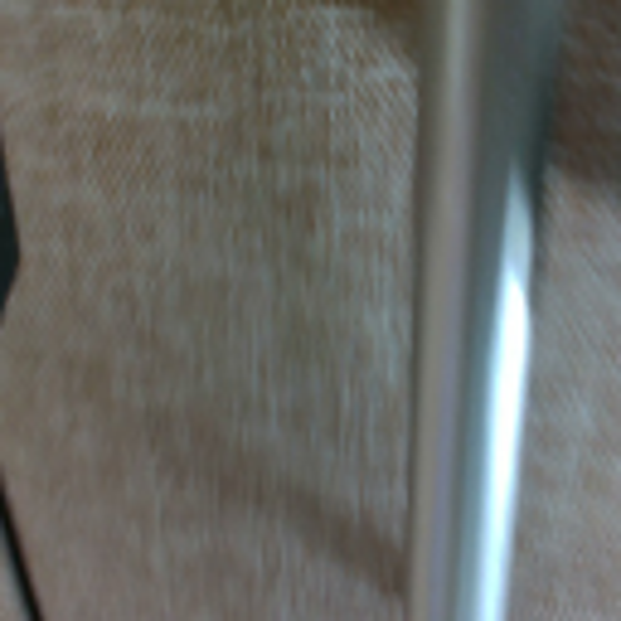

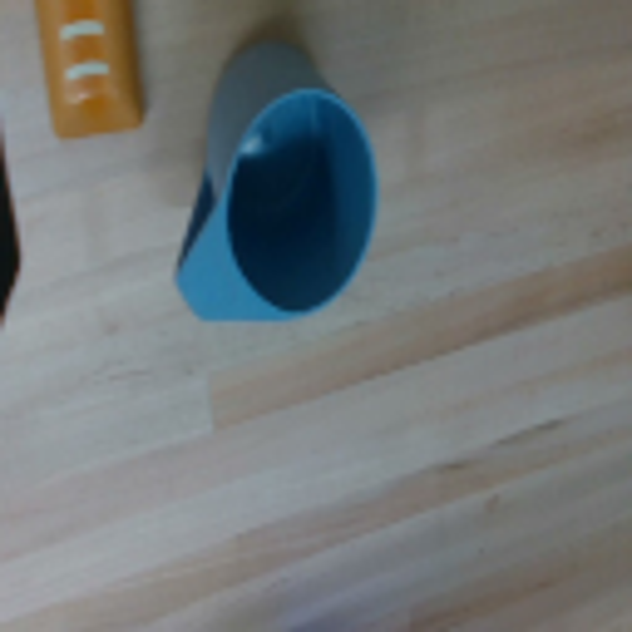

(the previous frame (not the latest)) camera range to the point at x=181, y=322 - 99 millimeters
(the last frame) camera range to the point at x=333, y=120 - 367 millimeters
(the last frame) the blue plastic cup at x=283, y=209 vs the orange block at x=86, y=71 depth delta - 70 millimeters
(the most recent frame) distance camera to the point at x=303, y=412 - 460 millimeters
